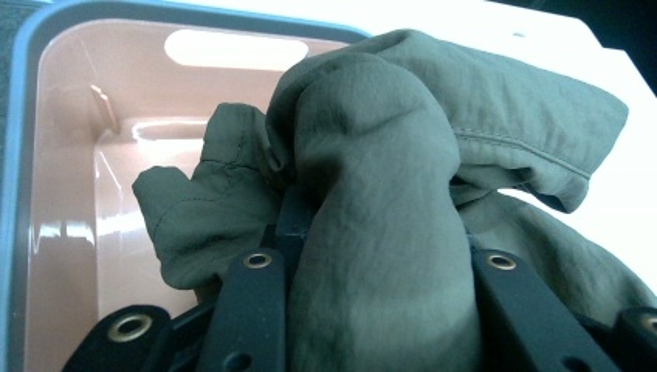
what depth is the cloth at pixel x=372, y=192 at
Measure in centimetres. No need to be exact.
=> 7 cm
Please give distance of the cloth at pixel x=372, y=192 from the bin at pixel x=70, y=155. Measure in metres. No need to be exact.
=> 0.17 m
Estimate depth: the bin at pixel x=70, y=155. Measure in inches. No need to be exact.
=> 7 in
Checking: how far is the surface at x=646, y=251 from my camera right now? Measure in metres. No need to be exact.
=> 0.40 m
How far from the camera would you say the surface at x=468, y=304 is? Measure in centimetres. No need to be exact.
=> 6 cm
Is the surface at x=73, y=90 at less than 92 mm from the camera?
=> no
